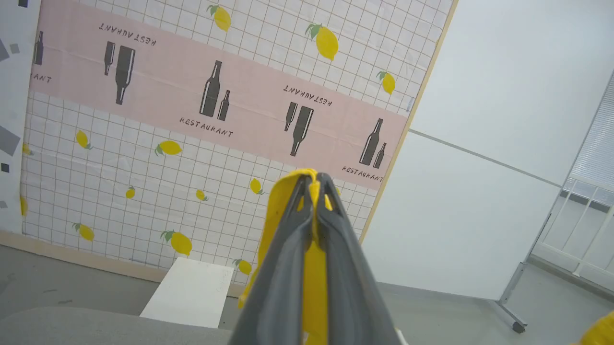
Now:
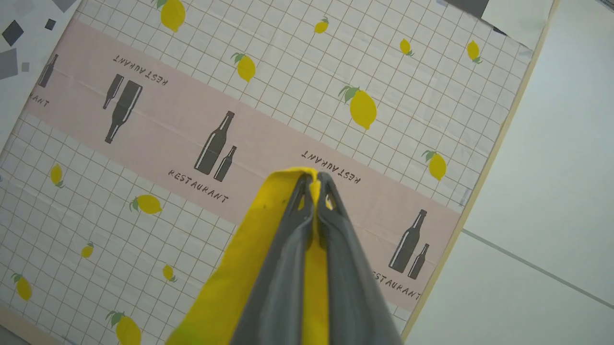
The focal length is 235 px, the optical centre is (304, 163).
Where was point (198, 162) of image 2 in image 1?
[201, 108]
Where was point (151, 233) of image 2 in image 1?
[179, 170]
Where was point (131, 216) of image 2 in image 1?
[159, 159]
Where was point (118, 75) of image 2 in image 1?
[109, 43]
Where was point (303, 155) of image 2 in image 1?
[284, 89]
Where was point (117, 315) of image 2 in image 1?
[168, 233]
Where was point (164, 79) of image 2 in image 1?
[152, 40]
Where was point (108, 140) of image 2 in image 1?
[119, 101]
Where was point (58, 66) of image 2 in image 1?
[48, 42]
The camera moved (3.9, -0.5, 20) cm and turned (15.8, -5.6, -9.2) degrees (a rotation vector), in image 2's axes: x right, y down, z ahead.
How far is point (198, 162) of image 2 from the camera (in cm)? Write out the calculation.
In image 1: (201, 108)
Lens distortion: small
With the camera's turn undone = (201, 108) rotated by (-15.8, 5.6, 9.2) degrees = (235, 161)
Parallax in x = 235 - 198 = 37 px
Pixels from centre = 235 - 304 = -69 px
Depth = (focal length * move right - pixels from centre * move ahead) / parallax = (235 * 3.9 - (-69) * 20) / 37 = (916.5 - (-1380)) / 37 = 2296.5 / 37 = 62.1 cm
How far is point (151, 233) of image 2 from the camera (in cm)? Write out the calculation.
In image 1: (179, 170)
Lens distortion: small
With the camera's turn undone = (179, 170) rotated by (-15.8, 5.6, 9.2) degrees = (199, 216)
Parallax in x = 199 - 151 = 48 px
Pixels from centre = 199 - 304 = -105 px
Depth = (focal length * move right - pixels from centre * move ahead) / parallax = (235 * 3.9 - (-105) * 20) / 48 = (916.5 - (-2100)) / 48 = 3016.5 / 48 = 62.8 cm
